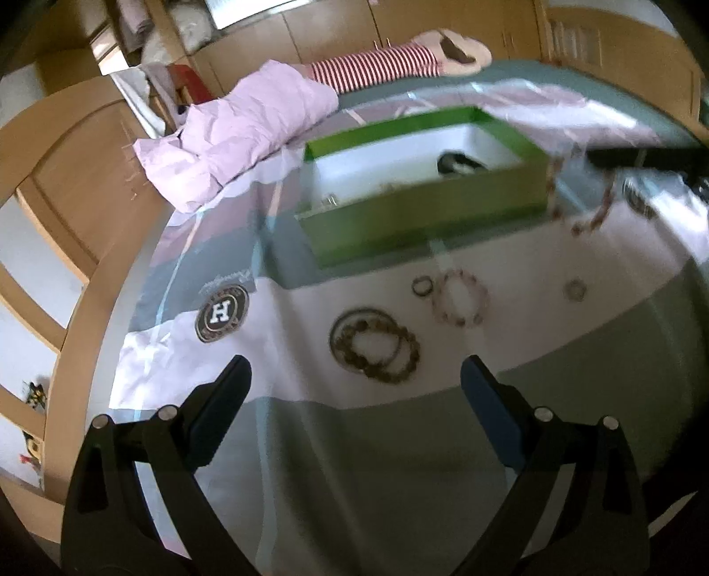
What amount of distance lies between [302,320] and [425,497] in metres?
0.187

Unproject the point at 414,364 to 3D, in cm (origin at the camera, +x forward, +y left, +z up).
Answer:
(20.0, -4.6, -6.4)

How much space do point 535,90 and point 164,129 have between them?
1112 millimetres

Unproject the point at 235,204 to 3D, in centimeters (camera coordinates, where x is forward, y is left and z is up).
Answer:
(45.9, 22.1, 14.3)

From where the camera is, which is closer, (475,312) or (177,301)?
(475,312)

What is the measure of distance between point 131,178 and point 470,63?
46.21 inches

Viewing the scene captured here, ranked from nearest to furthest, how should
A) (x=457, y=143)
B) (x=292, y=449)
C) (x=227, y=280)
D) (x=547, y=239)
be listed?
(x=292, y=449) → (x=547, y=239) → (x=227, y=280) → (x=457, y=143)

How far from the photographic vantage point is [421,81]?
768 mm

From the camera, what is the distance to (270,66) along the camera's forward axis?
0.620 metres

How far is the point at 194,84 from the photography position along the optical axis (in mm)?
772

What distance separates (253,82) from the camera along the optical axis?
59.2cm

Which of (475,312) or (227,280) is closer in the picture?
(475,312)

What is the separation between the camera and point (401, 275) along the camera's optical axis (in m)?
0.258

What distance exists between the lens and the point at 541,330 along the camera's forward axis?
0.182 m

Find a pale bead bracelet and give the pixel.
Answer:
[461,297]

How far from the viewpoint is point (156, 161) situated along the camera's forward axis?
0.465 m

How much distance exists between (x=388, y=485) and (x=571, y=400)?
148mm

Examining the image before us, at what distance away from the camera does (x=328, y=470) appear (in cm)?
15.7
